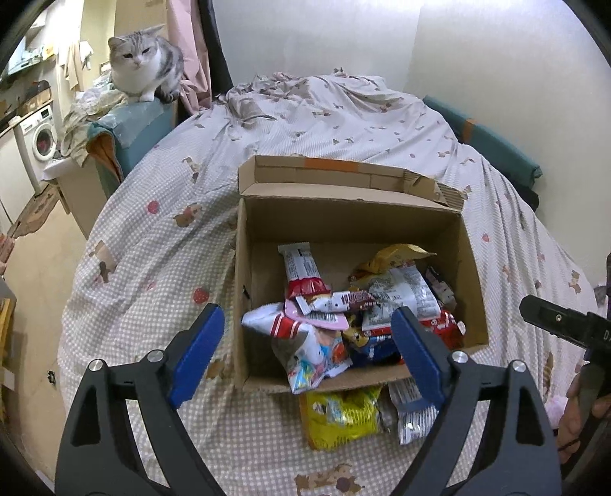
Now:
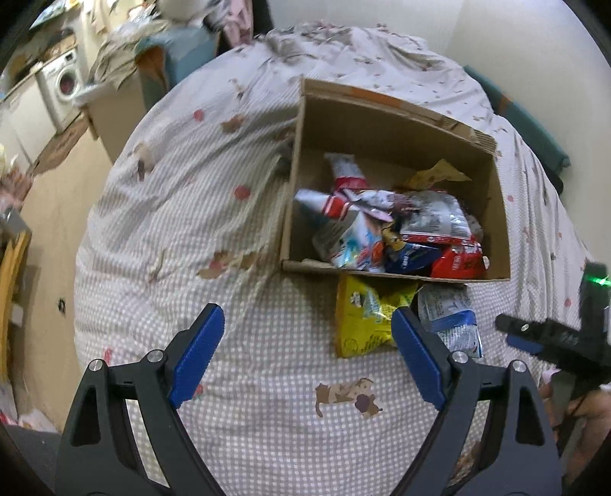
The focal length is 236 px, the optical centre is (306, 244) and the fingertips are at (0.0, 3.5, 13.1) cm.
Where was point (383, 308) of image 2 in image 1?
[346, 414]
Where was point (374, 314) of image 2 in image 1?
[337, 421]
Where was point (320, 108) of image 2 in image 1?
[263, 206]
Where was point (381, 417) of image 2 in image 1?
[364, 493]
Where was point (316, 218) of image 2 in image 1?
[267, 337]
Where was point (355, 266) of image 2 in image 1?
[310, 386]
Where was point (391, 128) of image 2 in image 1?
[344, 212]
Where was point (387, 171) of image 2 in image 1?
[348, 252]
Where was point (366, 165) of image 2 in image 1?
[324, 251]
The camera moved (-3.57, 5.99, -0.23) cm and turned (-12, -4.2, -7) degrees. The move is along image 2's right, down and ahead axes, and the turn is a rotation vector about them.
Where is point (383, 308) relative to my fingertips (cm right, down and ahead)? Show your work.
Same point in image 1: (346, 414)
Lens distortion: too large to triangulate
Depth: about 19.4 cm
Right of the camera: about 6.8 cm
Down from the camera: about 5.6 cm
From the fingertips = (right, down, depth) - fingertips = (6.8, 5.6, 19.4) - (0.0, 3.5, 13.1) = (6.8, 2.1, 6.3) cm
If I closed now, would that point be between the fingertips? no
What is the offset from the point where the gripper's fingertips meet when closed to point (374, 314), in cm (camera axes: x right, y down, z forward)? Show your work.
Same point in image 1: (337, 421)
Lens distortion: too large to triangulate
Depth: about 19.0 cm
Right of the camera: about 5.9 cm
Down from the camera: about 6.0 cm
From the fingertips = (right, down, depth) - fingertips = (5.9, 6.0, 19.0) - (0.0, 3.5, 13.1) = (5.9, 2.5, 5.9) cm
If I closed now, would that point be between the fingertips? no
